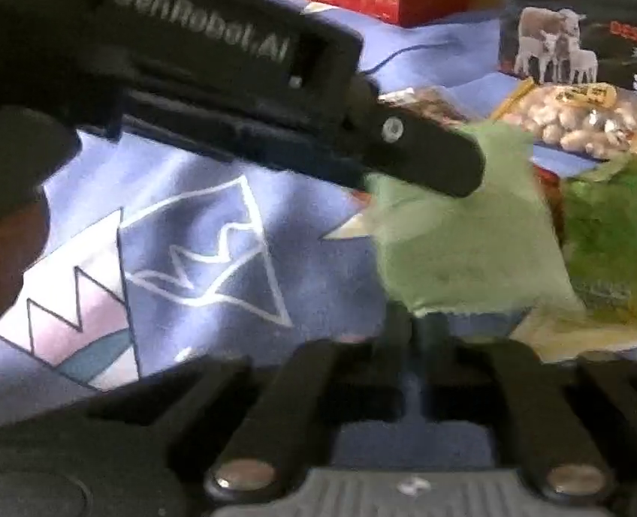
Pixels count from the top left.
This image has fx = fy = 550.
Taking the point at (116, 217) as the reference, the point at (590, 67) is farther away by 4.3 cm.
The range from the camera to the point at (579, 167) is 23.0 cm.
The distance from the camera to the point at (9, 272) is 13.2 cm.
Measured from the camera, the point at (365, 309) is 18.2 cm away.
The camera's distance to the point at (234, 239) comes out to 21.7 cm.
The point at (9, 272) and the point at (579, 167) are 22.6 cm apart.
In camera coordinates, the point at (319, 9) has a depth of 45.0 cm.
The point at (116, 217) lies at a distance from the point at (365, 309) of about 12.2 cm.
